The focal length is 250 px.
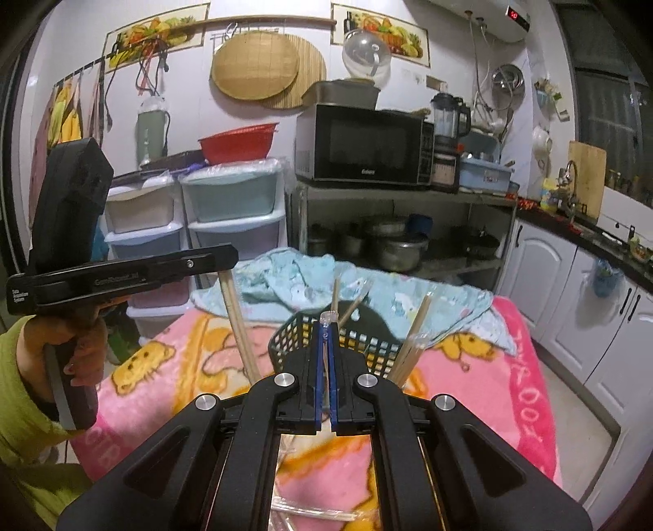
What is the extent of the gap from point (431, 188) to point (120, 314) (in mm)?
1508

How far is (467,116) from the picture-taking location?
2.610 ft

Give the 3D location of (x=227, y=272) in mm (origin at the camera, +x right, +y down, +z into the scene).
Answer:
(-74, 3, 181)

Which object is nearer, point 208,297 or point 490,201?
point 208,297

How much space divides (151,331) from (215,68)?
1.166 metres

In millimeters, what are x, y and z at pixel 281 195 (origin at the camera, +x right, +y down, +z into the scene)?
(-146, -251, 829)

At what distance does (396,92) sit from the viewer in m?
1.020

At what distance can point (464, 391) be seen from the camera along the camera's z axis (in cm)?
34.0

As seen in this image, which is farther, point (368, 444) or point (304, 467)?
point (368, 444)

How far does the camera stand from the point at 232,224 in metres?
0.767

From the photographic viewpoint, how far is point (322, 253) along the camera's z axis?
1120 millimetres

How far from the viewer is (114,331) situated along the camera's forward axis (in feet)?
2.845

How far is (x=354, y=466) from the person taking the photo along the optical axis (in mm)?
247

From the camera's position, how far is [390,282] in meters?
0.667

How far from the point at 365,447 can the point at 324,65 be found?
130.4 centimetres

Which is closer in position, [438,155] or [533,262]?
[438,155]

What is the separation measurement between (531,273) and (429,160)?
2.860 ft

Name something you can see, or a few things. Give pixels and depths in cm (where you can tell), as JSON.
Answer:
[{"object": "black mesh basket", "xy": [359, 342]}, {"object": "pink blanket-covered table", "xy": [489, 367], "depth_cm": 37.5}, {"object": "clear plastic chopstick wrapper", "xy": [326, 319]}, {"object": "microwave", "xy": [363, 143], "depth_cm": 74.7}, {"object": "crumpled light blue cloth", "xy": [367, 286], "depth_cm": 57.4}]
